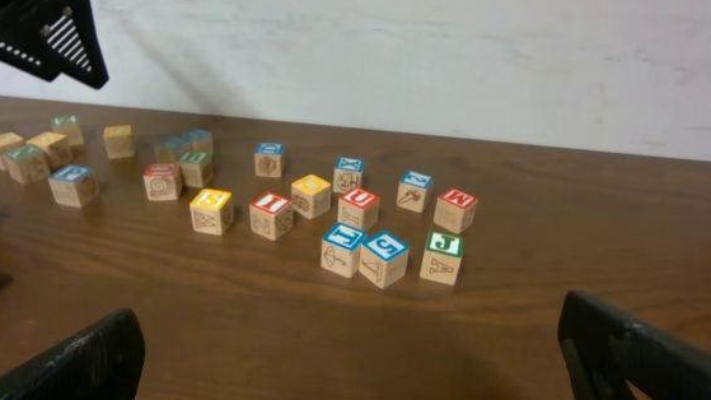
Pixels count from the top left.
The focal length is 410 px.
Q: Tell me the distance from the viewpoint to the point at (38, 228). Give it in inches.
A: 14.8 inches
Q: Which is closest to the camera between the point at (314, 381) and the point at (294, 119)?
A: The point at (314, 381)
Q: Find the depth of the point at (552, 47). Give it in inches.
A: 21.3 inches
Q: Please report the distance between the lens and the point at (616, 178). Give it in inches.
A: 21.4 inches
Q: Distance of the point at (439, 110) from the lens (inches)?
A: 23.6 inches
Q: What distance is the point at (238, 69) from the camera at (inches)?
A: 23.3 inches
